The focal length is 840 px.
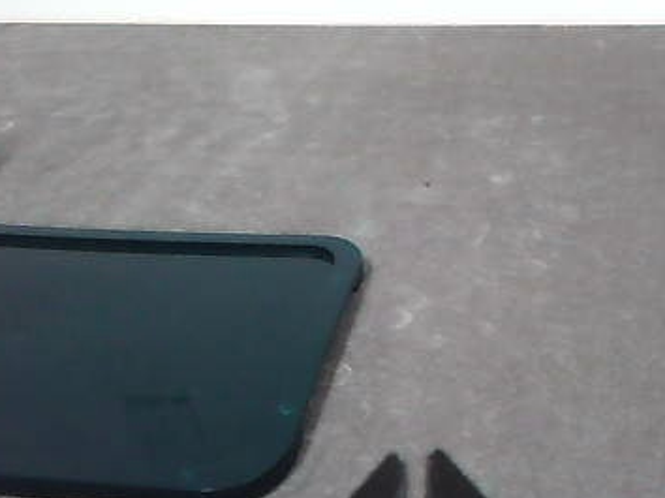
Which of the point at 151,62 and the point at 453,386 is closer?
the point at 453,386

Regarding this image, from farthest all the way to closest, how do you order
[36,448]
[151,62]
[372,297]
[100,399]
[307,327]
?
[151,62] > [372,297] > [307,327] > [100,399] > [36,448]

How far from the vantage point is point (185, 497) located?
27.8 cm

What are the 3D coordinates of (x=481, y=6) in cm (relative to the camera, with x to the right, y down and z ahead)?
(12.2, -19.7, 68.8)

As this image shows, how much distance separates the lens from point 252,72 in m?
0.646

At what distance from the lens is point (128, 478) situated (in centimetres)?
28.6

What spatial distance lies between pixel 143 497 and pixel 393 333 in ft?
0.392

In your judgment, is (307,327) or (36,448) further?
(307,327)

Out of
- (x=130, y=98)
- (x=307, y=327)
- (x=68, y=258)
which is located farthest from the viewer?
(x=130, y=98)

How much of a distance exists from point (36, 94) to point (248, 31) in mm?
187

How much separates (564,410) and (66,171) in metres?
0.341

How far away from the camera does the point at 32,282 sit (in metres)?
0.406

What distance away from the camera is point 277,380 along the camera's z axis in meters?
0.324

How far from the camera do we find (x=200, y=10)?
75.2 centimetres

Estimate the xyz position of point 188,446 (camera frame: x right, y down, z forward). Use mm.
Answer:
(-50, 69, 299)

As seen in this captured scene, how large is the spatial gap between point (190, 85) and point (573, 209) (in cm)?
32.0

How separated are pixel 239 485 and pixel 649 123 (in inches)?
14.06

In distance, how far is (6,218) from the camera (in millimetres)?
472

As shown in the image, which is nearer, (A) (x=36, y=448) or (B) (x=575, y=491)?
(B) (x=575, y=491)

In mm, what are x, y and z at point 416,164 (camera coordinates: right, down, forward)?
(48, -49, 486)

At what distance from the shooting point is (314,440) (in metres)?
0.300

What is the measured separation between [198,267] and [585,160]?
22.5cm

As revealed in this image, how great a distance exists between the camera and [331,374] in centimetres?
33.1
